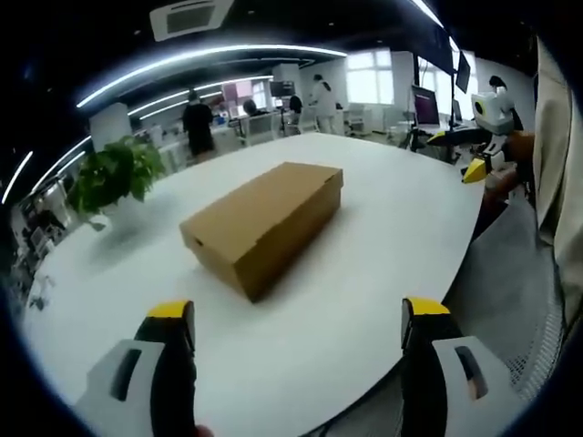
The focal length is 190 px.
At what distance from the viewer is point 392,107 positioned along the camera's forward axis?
3998mm

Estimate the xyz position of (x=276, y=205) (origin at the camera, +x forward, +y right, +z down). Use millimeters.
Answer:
(295, -34, -18)

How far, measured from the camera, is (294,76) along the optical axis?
5.340 metres

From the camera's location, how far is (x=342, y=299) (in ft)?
0.805

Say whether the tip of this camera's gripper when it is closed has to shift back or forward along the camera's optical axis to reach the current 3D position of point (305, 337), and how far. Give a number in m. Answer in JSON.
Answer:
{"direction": "forward", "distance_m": 0.080}

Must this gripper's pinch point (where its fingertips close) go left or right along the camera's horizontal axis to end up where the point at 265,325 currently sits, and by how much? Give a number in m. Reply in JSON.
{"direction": "left", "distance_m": 0.041}

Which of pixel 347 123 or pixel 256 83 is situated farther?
pixel 256 83

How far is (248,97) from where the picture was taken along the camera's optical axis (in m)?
3.009

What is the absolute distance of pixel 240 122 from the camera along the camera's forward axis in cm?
248.3

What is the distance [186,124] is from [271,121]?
1276 millimetres

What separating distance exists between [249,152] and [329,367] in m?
1.042

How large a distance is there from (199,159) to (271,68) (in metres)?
5.129

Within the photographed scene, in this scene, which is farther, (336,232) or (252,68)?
(252,68)

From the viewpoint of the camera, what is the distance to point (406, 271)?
0.865 feet

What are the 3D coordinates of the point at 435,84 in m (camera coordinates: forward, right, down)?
(2.838, 3.248, -3.150)

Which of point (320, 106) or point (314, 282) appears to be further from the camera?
point (320, 106)

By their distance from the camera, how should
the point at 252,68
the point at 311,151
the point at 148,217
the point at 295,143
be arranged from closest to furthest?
the point at 148,217, the point at 311,151, the point at 295,143, the point at 252,68

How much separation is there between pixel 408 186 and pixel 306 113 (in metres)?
3.311

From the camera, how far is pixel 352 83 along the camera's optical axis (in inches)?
177.18

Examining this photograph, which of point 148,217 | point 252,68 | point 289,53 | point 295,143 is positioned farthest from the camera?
point 252,68

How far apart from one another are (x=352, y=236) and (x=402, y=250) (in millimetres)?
98

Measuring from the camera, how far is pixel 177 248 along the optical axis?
0.371 metres

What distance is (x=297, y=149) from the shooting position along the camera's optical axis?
3.019ft

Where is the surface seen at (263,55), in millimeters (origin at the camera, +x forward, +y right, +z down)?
(4053, -1017, -4667)

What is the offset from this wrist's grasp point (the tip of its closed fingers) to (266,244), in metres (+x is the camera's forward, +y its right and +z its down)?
(0.119, -0.039, -0.015)

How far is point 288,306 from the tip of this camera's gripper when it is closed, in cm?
14.2

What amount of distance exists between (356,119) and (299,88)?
2.788 metres
